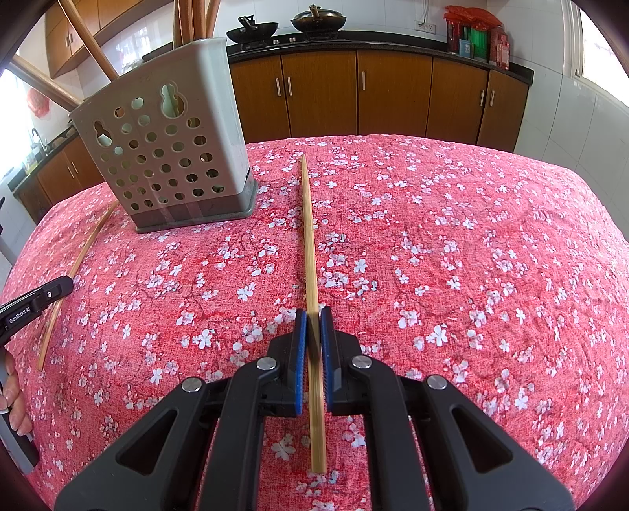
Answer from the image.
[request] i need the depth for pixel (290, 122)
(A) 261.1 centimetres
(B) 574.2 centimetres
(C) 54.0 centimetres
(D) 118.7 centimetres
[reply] D
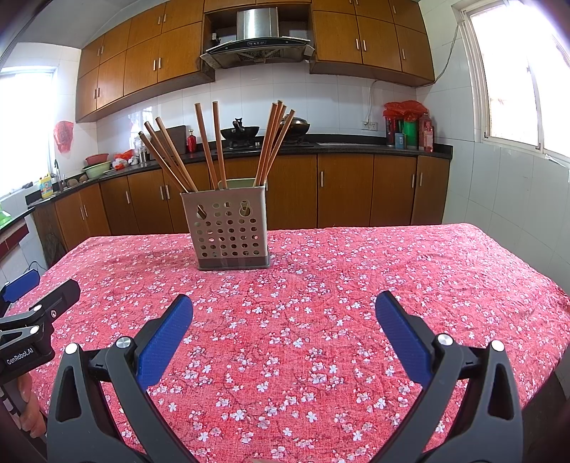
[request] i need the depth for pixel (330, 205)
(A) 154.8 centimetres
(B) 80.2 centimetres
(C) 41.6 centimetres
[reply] A
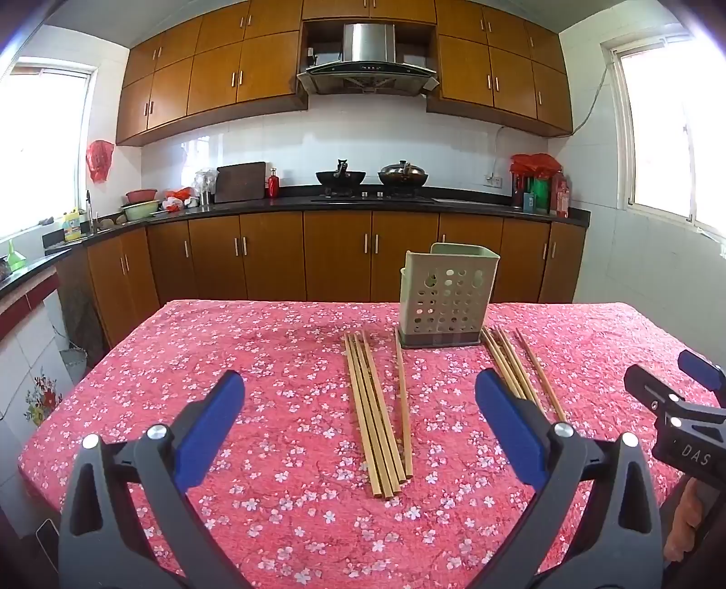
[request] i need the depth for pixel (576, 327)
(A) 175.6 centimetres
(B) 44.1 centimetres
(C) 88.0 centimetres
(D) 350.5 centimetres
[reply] B
